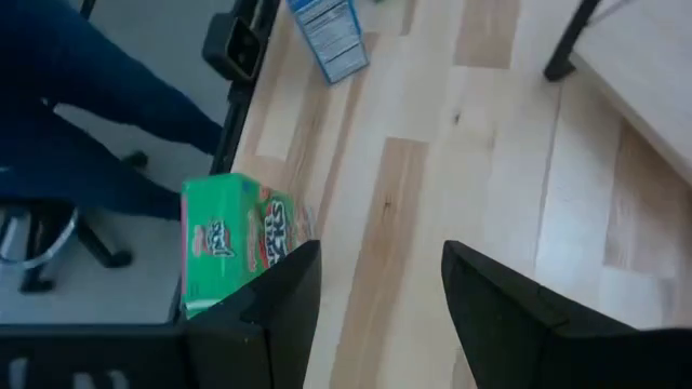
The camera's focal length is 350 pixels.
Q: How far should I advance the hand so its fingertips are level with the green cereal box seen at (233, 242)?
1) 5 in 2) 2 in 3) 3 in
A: 3) 3 in
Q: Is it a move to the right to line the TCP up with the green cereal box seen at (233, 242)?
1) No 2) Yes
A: 1) No
